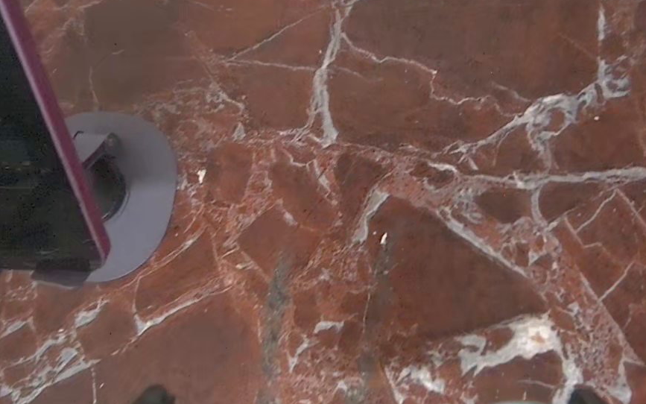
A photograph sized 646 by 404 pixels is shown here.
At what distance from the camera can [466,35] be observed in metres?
0.278

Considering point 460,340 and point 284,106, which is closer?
point 460,340

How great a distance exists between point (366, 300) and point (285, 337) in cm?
4.4

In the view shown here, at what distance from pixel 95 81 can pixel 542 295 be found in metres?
0.265

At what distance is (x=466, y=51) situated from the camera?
0.907ft

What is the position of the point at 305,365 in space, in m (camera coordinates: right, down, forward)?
(-0.008, 0.073, 0.262)

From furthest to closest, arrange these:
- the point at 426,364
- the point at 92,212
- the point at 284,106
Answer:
the point at 284,106
the point at 426,364
the point at 92,212

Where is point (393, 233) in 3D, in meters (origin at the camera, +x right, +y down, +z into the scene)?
(0.037, 0.014, 0.267)

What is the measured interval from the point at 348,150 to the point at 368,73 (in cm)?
4.4

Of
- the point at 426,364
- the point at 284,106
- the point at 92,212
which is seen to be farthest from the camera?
the point at 284,106

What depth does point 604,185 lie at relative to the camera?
0.863ft

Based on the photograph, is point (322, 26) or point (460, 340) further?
point (322, 26)

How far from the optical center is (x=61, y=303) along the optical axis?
27.4 centimetres

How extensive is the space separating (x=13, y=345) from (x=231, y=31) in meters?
0.185

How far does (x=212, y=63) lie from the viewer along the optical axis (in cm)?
28.5

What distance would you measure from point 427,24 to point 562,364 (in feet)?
0.599

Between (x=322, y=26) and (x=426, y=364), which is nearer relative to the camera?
(x=426, y=364)

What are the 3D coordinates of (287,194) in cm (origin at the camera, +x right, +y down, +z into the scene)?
(-1.8, -0.5, 27.3)

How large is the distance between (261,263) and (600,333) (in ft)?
0.574

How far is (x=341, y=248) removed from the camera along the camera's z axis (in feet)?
0.879

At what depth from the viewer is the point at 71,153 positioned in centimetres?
18.2

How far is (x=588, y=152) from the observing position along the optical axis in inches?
10.45

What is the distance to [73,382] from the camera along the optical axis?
10.61 inches
